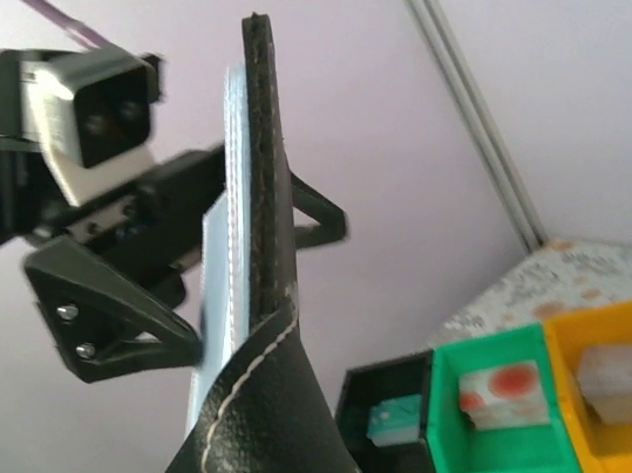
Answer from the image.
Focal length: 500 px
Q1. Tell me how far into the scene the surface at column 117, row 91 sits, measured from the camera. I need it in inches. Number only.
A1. 8.1

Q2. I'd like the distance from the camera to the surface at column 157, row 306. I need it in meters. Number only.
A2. 0.187

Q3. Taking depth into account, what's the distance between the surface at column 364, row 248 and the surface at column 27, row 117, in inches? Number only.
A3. 22.3

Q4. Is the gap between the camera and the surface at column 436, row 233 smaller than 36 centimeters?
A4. No.

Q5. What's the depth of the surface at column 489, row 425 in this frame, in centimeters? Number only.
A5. 56.7

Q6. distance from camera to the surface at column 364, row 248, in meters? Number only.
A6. 0.781

